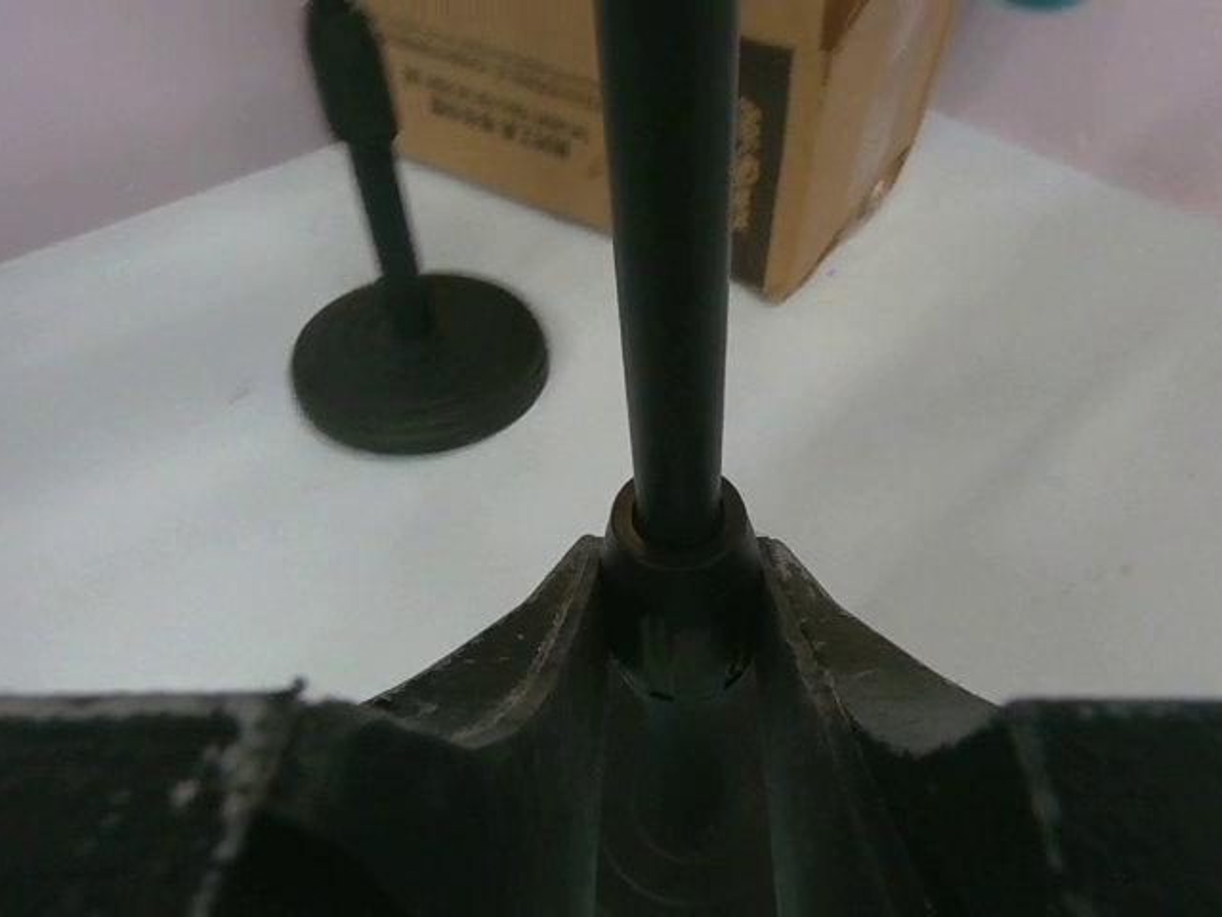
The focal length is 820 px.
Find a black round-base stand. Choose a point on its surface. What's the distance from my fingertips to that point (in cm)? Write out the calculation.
Where the fingertips would meet: pixel (683, 556), depth ≈ 14.9 cm
Black round-base stand: pixel (401, 392), depth ≈ 32.9 cm
Forward = object depth - fingertip depth = 32.9 - 14.9 = 18.0 cm
Right of the fingertips ≈ -11.4 cm
Down from the fingertips ≈ -4.5 cm
Total distance = √(forward² + right² + down²) = √(18.0² + (-11.4)² + (-4.5)²) = 21.8 cm
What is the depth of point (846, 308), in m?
0.404
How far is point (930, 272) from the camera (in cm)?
42.7
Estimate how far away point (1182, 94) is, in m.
0.473
